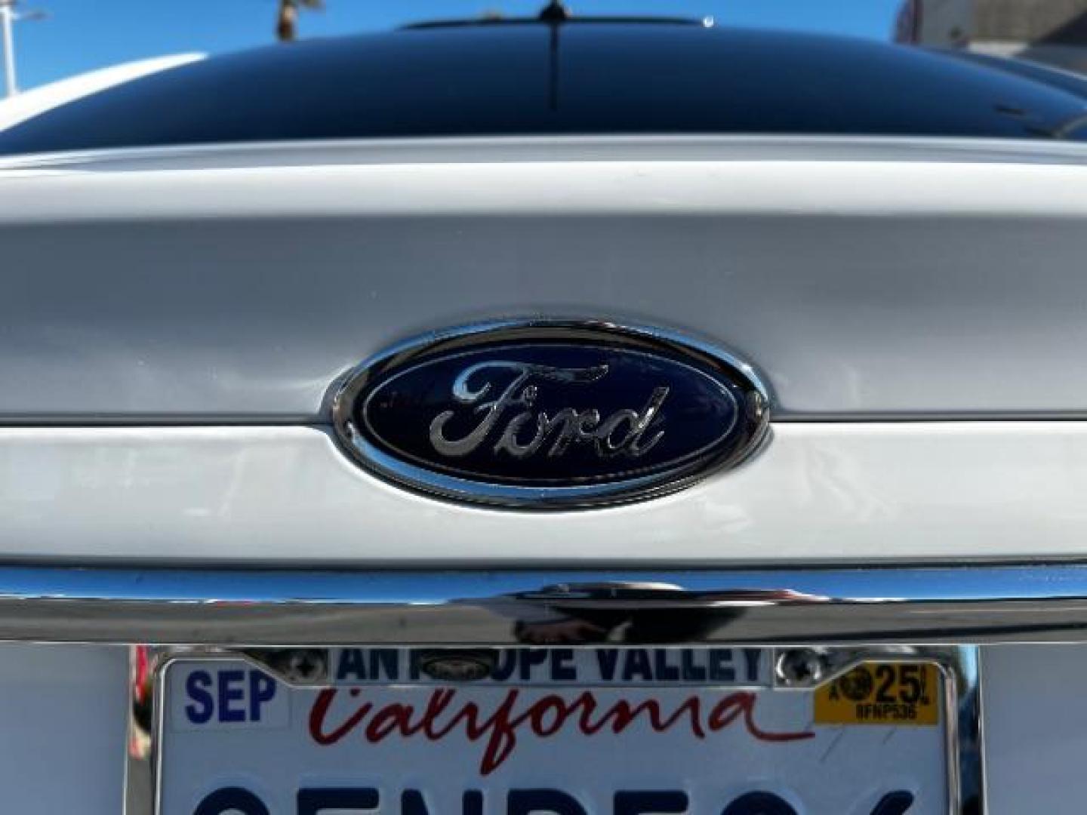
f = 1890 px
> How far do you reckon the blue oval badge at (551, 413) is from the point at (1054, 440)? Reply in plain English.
Best guess: 17.6 centimeters.
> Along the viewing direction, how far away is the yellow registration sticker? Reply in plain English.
I'd estimate 67.4 centimeters.
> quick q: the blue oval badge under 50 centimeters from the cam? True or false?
False
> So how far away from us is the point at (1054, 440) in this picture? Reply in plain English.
About 66.2 centimeters.
